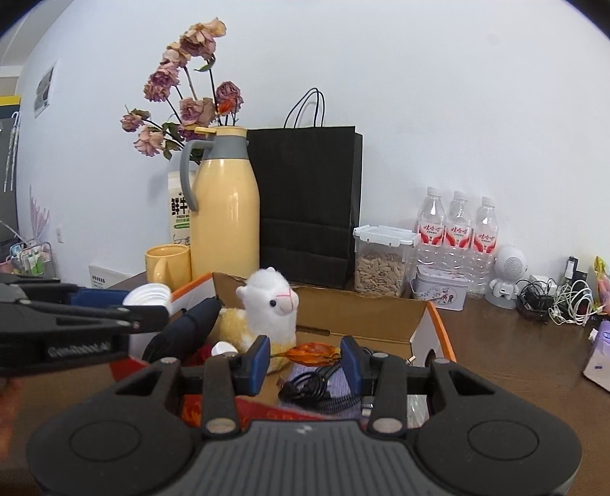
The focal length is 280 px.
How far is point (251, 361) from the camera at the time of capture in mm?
101

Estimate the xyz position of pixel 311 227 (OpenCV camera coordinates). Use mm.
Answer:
(11, -97, 569)

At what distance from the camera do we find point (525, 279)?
50.7 cm

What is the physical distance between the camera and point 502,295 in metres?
0.530

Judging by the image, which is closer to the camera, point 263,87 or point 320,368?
point 320,368

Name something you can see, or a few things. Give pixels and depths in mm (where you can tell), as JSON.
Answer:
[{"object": "black cable", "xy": [316, 385]}, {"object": "small orange wrapper", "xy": [313, 352]}, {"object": "dark folded umbrella", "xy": [183, 336], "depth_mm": 272}]

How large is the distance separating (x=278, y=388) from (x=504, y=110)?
27.96 inches

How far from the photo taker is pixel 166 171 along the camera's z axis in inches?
30.78

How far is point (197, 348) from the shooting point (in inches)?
11.52

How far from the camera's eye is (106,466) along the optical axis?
0.035m

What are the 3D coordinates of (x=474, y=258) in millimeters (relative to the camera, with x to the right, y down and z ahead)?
(357, -37, 527)

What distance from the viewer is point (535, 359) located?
32.8 centimetres

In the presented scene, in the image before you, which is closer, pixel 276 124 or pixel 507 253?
pixel 507 253

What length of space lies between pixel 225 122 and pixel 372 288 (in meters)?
0.461

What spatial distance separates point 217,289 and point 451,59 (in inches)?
27.68

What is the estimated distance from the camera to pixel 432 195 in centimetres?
54.6

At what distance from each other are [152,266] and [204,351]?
278 millimetres

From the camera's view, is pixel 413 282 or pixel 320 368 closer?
pixel 320 368
